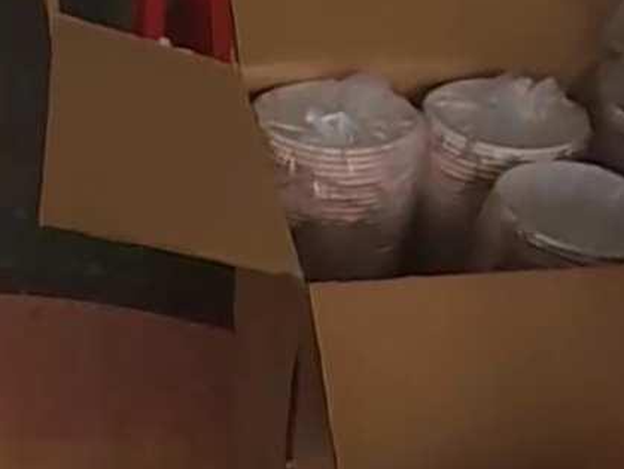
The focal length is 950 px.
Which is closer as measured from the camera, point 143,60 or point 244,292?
point 143,60

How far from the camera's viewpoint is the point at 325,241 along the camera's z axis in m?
0.948

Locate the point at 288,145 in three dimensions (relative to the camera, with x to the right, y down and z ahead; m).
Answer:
(-0.022, -0.084, 0.907)

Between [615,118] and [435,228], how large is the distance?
0.223 meters

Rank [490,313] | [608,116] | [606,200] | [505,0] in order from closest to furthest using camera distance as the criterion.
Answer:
[490,313]
[606,200]
[608,116]
[505,0]

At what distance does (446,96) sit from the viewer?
98.6 cm

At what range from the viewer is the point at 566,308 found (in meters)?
0.694

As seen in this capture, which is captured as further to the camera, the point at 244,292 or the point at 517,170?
the point at 244,292

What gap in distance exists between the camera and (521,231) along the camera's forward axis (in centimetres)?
80.4

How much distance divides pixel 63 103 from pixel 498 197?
0.476m

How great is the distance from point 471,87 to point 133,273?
0.928 m

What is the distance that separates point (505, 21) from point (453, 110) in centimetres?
39.9

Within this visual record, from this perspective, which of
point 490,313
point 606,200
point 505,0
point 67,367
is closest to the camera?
point 490,313

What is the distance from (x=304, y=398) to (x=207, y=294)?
94.5 cm

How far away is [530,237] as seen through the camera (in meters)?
0.793

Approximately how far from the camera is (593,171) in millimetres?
907

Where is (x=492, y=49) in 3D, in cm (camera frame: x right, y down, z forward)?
(25.1, -25.5, 134.3)

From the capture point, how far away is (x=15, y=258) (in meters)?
1.857

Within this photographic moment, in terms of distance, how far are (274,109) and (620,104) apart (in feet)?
1.191

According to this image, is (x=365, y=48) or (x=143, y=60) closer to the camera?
(x=143, y=60)

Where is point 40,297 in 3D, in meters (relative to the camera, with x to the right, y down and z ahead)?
(-0.474, 0.110, 1.665)

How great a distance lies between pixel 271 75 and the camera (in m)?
1.041

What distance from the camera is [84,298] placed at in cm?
168.4
